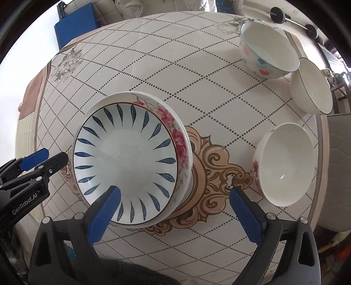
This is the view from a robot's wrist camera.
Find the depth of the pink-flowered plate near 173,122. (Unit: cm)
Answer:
16.7 centimeters.
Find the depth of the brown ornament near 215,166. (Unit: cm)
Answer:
19.9 centimeters.
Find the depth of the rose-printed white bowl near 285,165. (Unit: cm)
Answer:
17.9 centimeters.
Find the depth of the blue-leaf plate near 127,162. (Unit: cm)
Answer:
19.8 centimeters.
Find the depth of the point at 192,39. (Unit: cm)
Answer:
20.5 centimeters.
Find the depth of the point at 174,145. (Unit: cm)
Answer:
16.2 centimeters.
